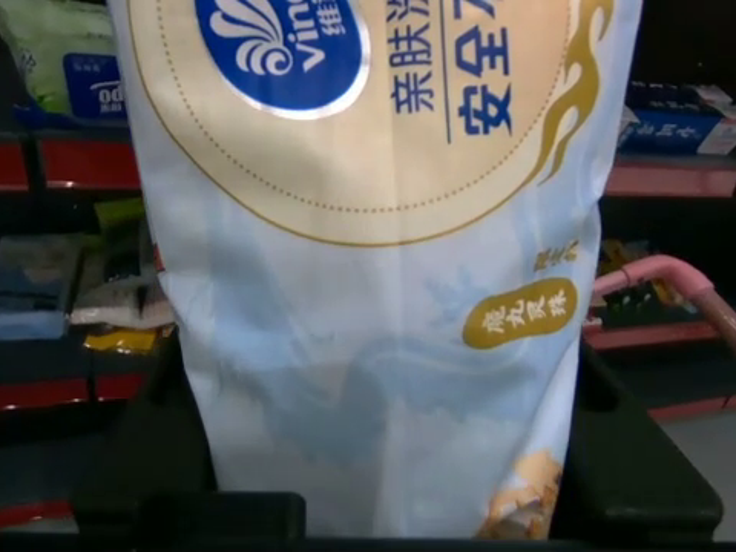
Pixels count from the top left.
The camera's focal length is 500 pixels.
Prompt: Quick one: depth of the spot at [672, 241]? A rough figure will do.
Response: 127 cm

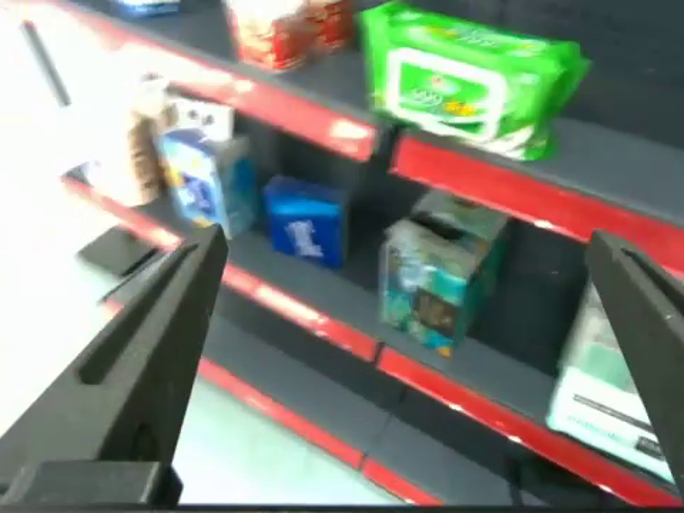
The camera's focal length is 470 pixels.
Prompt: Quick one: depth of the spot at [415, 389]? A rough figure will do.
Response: 109 cm

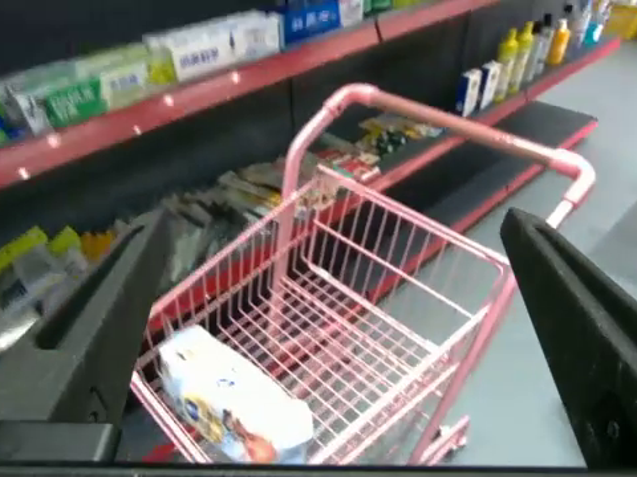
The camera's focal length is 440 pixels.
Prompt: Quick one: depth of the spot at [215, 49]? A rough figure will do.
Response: 71 cm

